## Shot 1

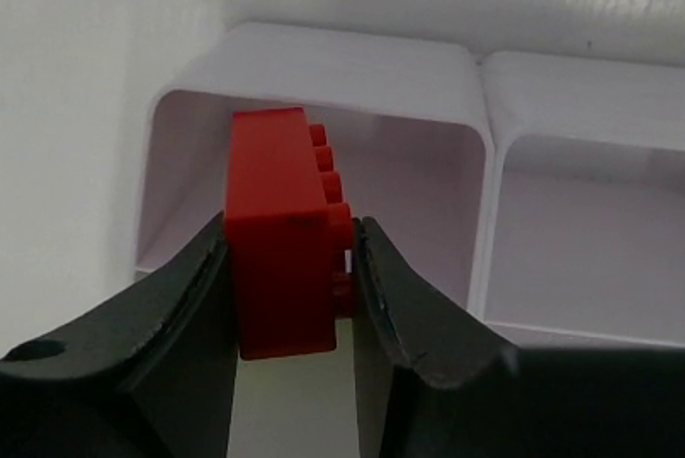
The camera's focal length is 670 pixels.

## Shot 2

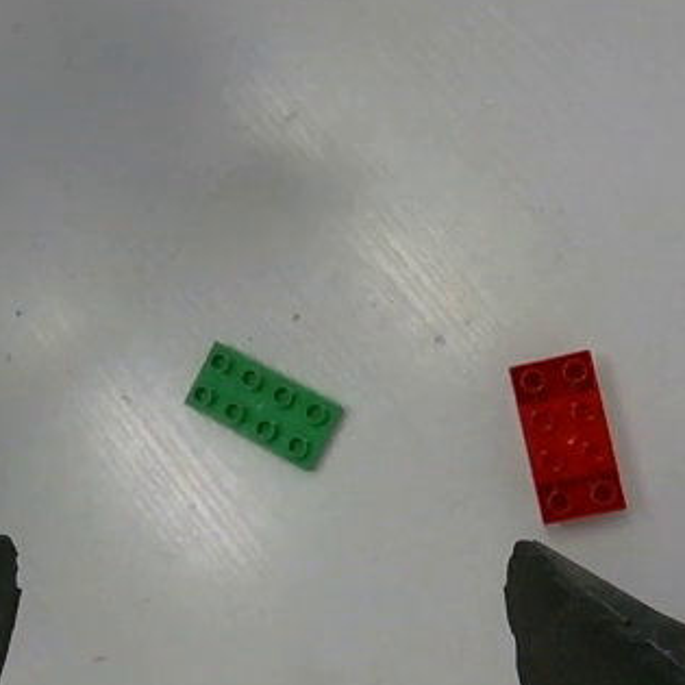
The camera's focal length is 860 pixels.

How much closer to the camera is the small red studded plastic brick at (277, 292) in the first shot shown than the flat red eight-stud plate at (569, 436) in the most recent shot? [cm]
20.1
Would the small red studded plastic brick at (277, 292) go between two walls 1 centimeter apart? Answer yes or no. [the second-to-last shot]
No
